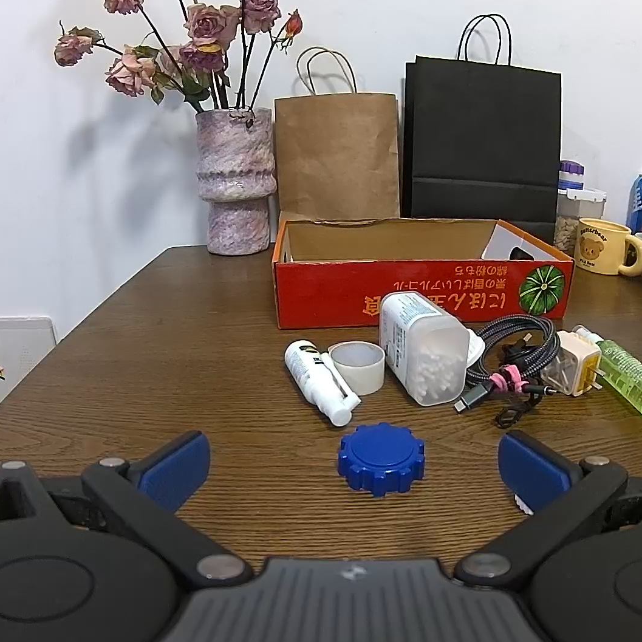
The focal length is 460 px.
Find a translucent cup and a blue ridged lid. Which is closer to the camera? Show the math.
Translucent cup: at (356, 366), depth ≈ 37.5 cm
Blue ridged lid: at (381, 458), depth ≈ 25.8 cm
Compare the depths: 25.8 < 37.5
Closer: blue ridged lid
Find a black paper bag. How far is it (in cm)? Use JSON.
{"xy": [483, 144], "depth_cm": 66.6}
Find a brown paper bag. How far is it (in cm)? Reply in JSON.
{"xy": [337, 157], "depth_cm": 71.3}
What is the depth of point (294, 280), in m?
0.44
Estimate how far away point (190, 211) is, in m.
0.80
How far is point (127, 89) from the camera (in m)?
0.51
